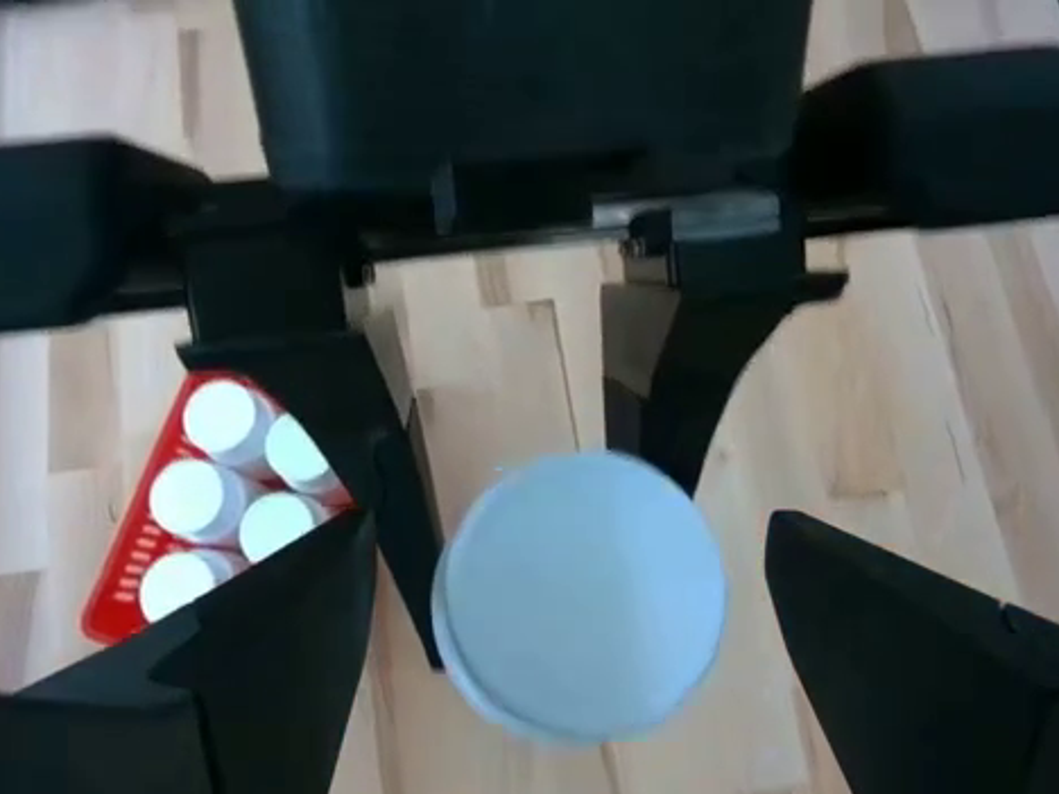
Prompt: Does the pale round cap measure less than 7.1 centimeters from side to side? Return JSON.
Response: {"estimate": true}

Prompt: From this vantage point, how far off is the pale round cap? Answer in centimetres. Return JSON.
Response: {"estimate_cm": 9.0}

